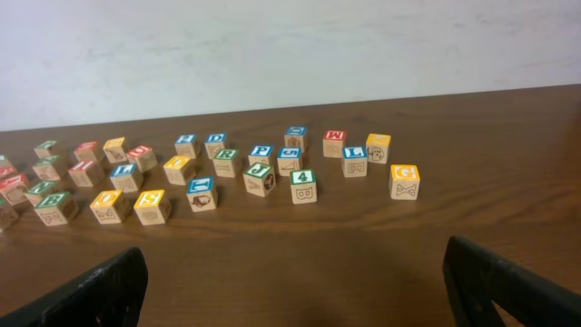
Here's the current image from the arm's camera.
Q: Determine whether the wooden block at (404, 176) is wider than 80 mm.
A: nope
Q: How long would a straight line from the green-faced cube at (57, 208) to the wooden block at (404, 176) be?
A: About 426 mm apart.
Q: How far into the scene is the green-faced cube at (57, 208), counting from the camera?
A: 365 mm.
